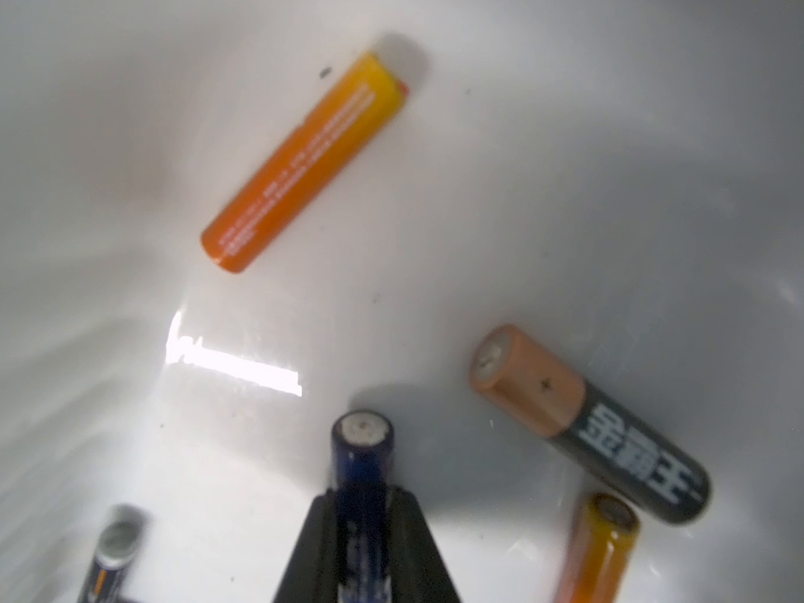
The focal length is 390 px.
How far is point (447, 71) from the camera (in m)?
0.067
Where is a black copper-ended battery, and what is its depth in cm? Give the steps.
Pixel: (518, 375)
Opposite edges: (570, 455), (612, 399)
Apparent span = √((612 − 570)² + (455 − 399)²) = 70 px
Physical span ≈ 1.3 cm
Depth = focal length × physical span ÷ apparent span = 390 × 1.3 ÷ 70 = 7.2 cm
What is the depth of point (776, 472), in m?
0.084
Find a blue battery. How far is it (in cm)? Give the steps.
Pixel: (362, 429)
Opposite edges: (337, 516), (386, 516)
Apparent span = 386 − 337 = 49 px
Physical span ≈ 1.1 cm
Depth = focal length × physical span ÷ apparent span = 390 × 1.1 ÷ 49 = 8.8 cm
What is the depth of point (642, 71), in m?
0.065
